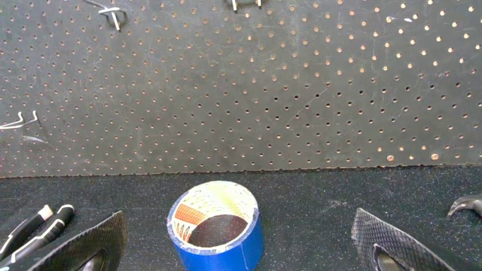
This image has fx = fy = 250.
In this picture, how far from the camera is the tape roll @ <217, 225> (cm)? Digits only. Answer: 28.8
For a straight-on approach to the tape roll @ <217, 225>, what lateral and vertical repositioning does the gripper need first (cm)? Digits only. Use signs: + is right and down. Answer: -2.9, +15.3
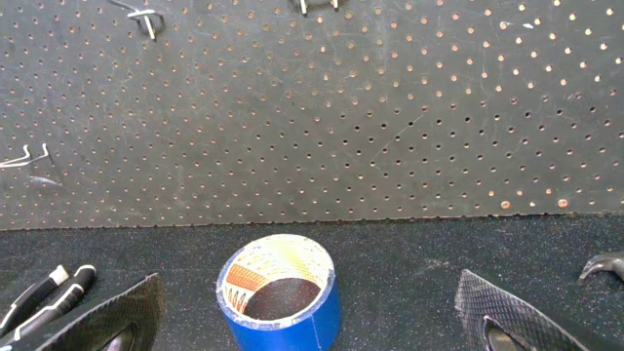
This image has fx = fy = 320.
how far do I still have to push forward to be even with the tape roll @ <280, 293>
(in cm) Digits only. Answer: 13.0
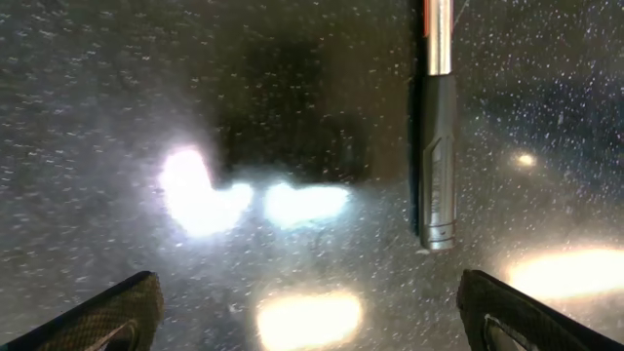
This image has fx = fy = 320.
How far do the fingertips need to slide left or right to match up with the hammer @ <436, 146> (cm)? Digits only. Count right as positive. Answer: +5.1
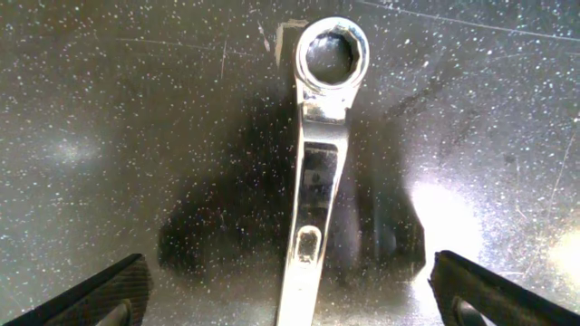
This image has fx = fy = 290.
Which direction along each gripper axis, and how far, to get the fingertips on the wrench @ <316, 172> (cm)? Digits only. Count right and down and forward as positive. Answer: +0.9, -3.2, +1.0
